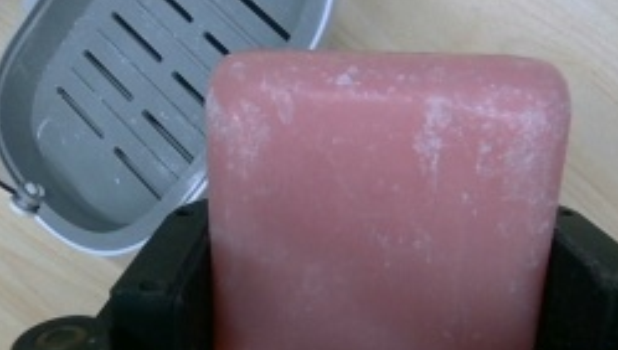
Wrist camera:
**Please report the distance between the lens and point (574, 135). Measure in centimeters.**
20.6 cm

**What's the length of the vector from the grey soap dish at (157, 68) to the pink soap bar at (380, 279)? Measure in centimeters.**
13.3 cm

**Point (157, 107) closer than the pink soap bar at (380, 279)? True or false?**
false

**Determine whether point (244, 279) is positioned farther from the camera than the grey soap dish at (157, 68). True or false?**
false

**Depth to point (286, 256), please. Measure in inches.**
2.9 in

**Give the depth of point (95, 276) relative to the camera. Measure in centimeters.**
23.2 cm

